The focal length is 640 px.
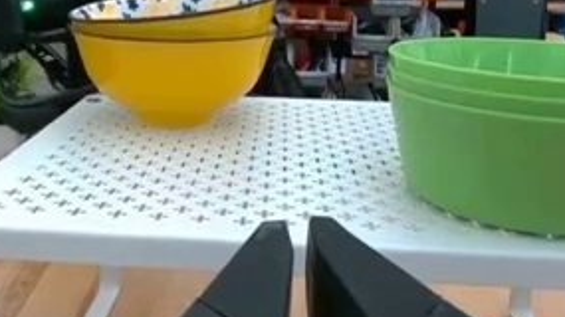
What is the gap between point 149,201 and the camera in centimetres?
26.2

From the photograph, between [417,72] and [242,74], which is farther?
[242,74]

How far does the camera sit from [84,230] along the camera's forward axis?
23.2 cm

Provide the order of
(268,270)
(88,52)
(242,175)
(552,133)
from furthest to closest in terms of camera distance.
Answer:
(88,52) > (242,175) > (552,133) > (268,270)

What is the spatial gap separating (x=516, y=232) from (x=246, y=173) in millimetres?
118

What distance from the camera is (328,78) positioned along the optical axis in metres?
2.574

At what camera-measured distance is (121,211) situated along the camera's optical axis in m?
0.249

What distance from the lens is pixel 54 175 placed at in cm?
28.1

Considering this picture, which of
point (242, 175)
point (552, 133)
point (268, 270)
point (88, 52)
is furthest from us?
point (88, 52)

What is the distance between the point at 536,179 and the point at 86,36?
0.251m

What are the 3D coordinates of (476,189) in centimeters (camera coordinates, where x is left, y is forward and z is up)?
(-7.1, 24.4, -1.1)

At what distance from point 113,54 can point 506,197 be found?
223mm

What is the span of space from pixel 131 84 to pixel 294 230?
0.547 ft

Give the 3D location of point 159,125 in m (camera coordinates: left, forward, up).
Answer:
(0.075, 0.383, 0.020)

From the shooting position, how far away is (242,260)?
0.087 metres

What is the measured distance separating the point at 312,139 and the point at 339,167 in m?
0.051

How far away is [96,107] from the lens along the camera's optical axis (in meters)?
0.415

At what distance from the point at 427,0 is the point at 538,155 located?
2510 millimetres

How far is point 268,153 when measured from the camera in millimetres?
333

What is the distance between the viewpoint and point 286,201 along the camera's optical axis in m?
0.268

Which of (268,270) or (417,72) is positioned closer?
(268,270)

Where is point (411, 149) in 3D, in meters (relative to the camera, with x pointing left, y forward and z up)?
(-0.052, 0.265, 0.004)
